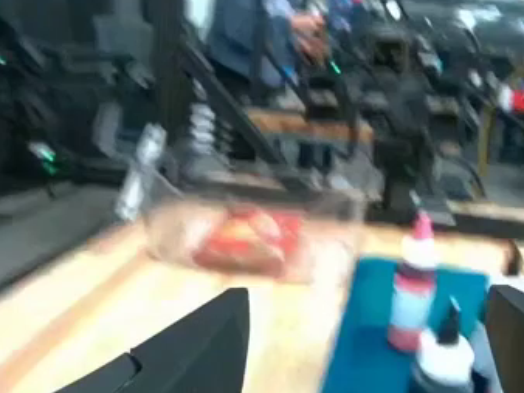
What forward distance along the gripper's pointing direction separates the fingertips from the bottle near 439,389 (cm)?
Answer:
12.6 cm
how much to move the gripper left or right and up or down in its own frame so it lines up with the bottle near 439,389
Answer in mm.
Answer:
Right by 47 mm / down by 120 mm
